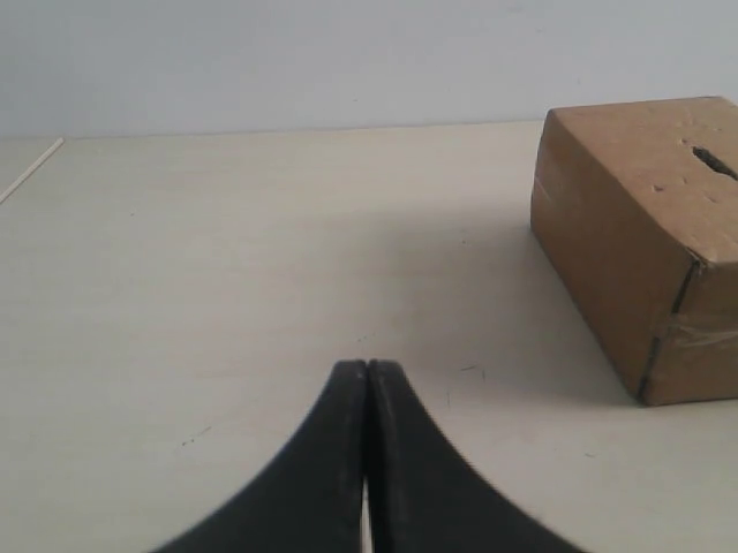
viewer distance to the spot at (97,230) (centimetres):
50.7
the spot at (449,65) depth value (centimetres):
62.4
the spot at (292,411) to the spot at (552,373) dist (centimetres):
15.8
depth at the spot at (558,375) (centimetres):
34.5
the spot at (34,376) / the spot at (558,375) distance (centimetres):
32.9
